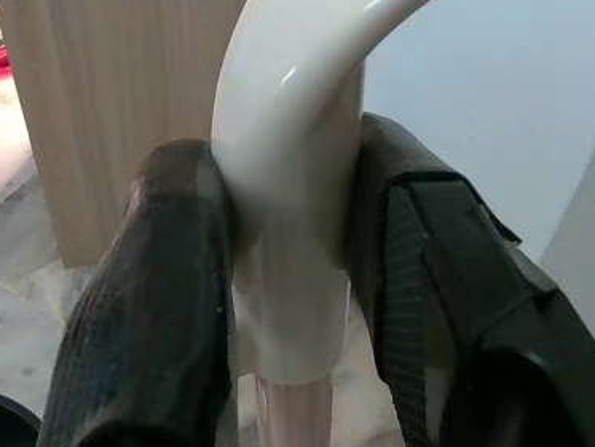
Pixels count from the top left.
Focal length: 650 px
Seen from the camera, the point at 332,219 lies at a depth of 8.8 cm.
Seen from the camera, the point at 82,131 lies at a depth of 83.9 cm.
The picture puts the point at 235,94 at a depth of 7.7 cm.
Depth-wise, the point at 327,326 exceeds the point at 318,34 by 4.5 cm.
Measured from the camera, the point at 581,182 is 51.2 cm away.
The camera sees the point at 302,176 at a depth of 7.9 cm.
